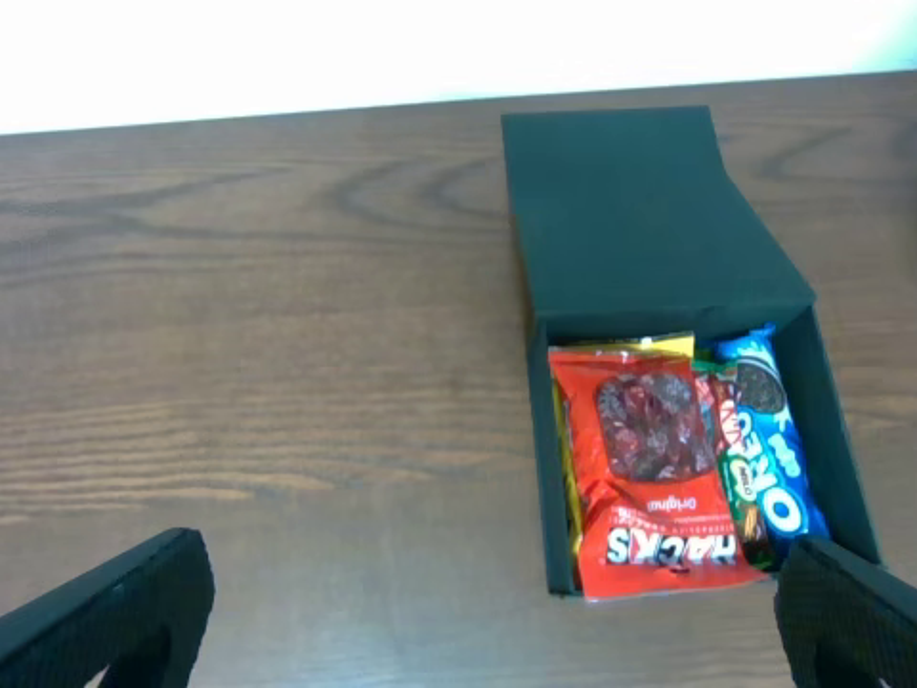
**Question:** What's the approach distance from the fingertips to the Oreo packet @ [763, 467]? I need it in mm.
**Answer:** 275 millimeters

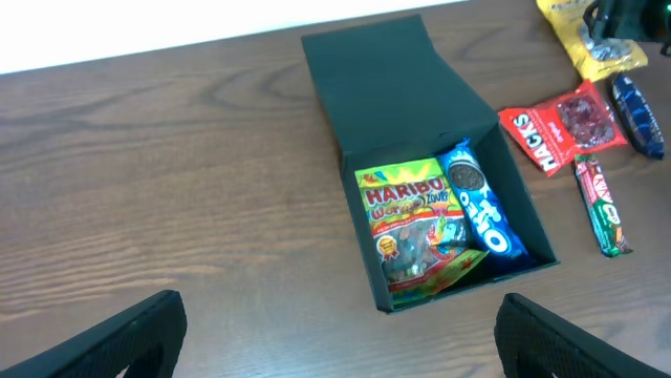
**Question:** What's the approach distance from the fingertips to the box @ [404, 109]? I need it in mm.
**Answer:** 371 millimeters

